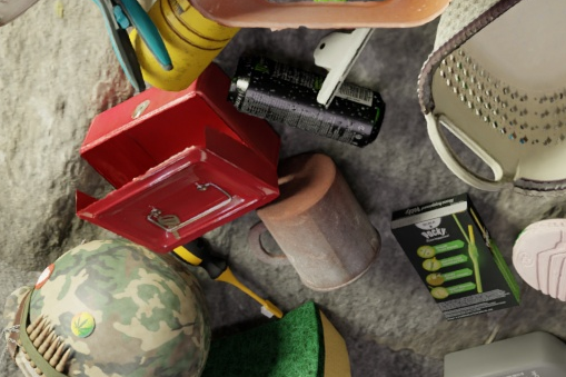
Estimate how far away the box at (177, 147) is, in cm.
95.7
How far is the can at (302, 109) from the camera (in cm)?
91.0
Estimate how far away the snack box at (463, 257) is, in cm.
103.8
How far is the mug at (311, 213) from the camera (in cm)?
98.6
